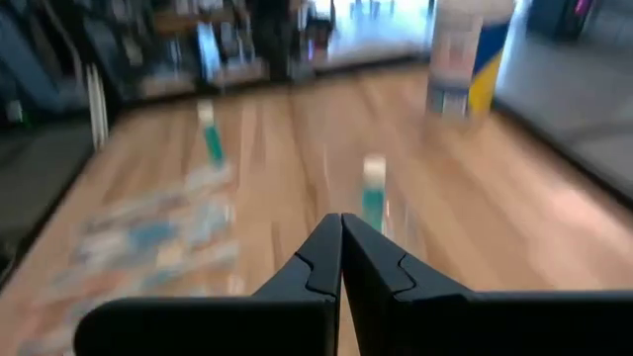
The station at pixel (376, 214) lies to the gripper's right.
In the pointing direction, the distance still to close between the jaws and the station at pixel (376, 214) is 0.20 metres.
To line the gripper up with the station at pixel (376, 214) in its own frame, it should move 0.05 metres right and 0.10 metres down.
